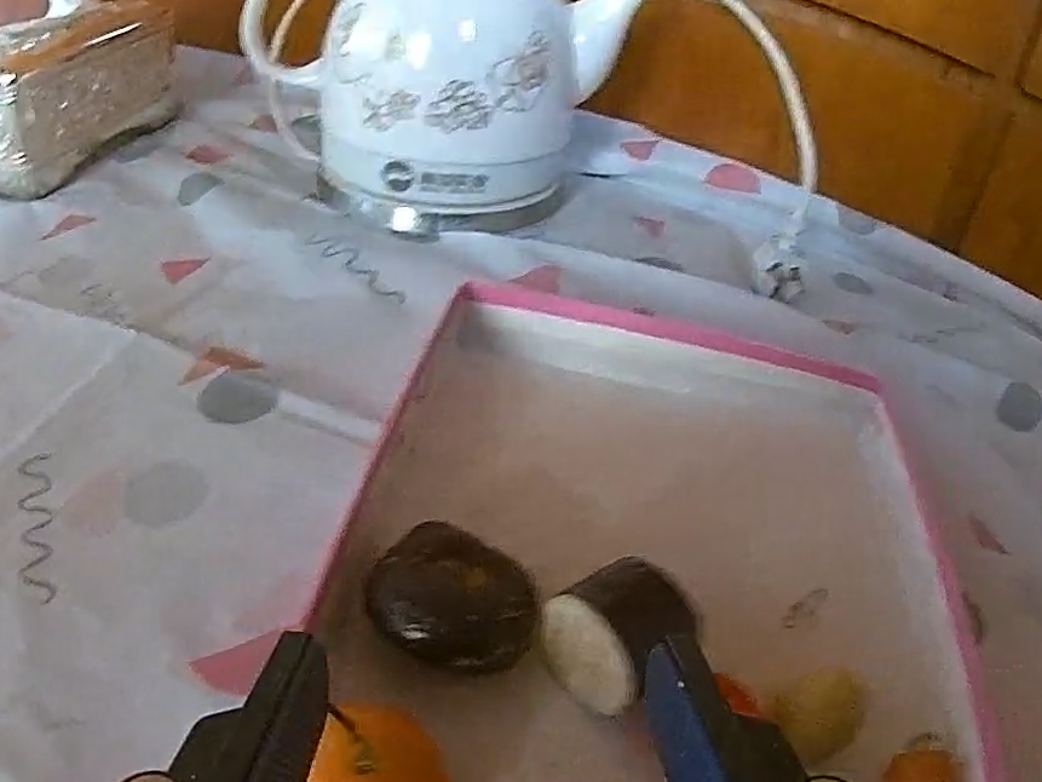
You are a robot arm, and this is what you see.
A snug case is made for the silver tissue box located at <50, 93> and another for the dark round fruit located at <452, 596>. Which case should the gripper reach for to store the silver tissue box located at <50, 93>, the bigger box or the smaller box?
the bigger box
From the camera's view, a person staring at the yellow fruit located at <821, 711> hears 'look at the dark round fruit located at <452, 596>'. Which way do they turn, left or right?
left
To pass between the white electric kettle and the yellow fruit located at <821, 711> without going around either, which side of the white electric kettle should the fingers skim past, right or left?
right
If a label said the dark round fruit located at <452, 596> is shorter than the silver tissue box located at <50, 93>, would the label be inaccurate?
no
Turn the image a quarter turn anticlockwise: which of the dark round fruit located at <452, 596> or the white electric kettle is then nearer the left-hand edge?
the white electric kettle
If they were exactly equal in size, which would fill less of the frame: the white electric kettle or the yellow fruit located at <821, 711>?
the white electric kettle
